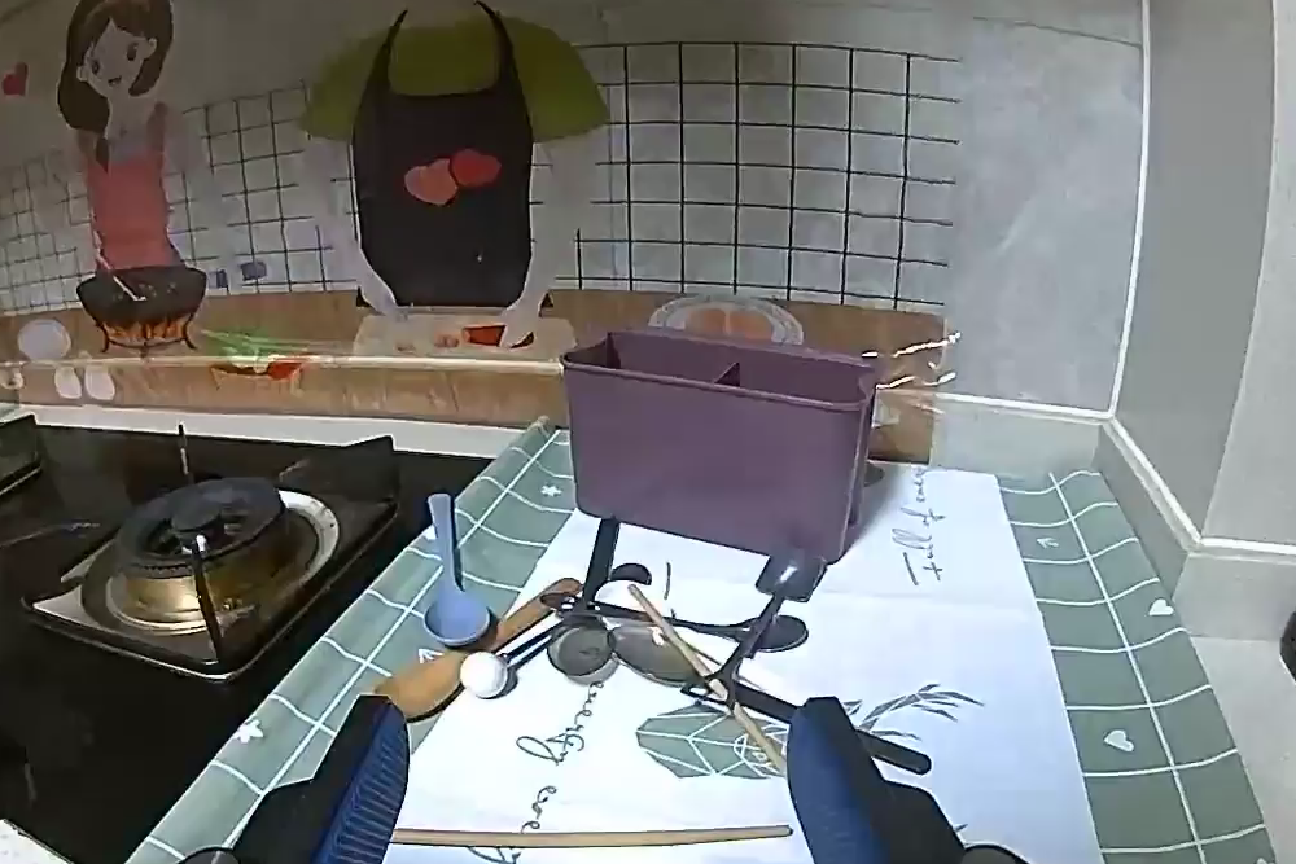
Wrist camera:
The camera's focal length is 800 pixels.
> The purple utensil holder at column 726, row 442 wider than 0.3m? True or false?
False
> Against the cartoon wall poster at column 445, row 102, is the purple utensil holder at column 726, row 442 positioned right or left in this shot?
Right
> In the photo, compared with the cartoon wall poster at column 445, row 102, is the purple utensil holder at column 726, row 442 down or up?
Down
